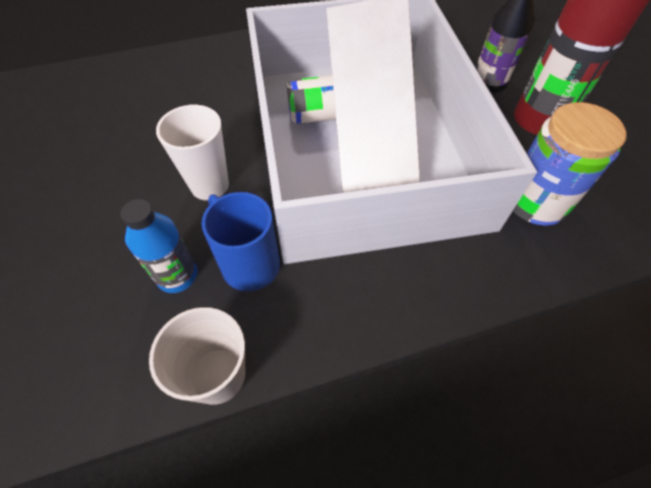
Give me the range from the camera to the point at (270, 476).
~41.9 in
What depth would a depth sensor at the camera report for the box at (373, 94)?
~21.0 in
Which one is less deep in the scene, the bottle at (158, 246) or the point at (347, 172)?
The bottle at (158, 246)
What distance separates the mug at (238, 229) from the camera?
~20.8 in
between the point at (568, 33) and the jar at (569, 160) which is further from camera
The point at (568, 33)
Pick the farther one: the point at (329, 442) or the point at (125, 218).
The point at (329, 442)
From where this photo was taken, how far away is the point at (545, 467)?
~42.4 in
